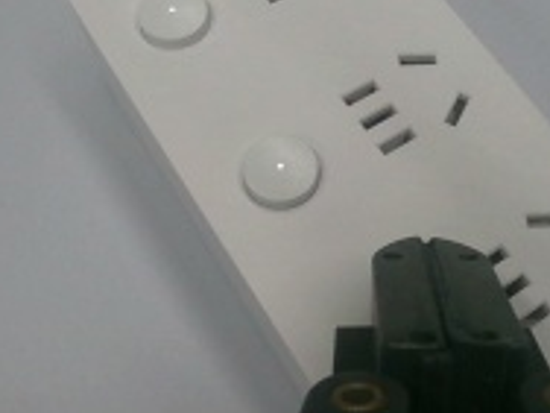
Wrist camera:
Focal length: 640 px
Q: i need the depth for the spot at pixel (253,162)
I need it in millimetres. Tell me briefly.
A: From where the picture was taken, the spot at pixel (253,162) is about 120 millimetres away.
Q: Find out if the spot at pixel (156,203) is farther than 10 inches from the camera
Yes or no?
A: no
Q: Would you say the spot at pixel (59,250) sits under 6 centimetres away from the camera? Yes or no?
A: no
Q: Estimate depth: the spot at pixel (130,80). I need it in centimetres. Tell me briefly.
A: Measured from the camera, the spot at pixel (130,80) is 13.0 centimetres away.
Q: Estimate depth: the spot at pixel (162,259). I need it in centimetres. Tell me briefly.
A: The spot at pixel (162,259) sits 14.9 centimetres from the camera.
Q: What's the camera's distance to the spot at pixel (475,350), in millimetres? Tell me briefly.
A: In camera coordinates, the spot at pixel (475,350) has a depth of 69 millimetres.
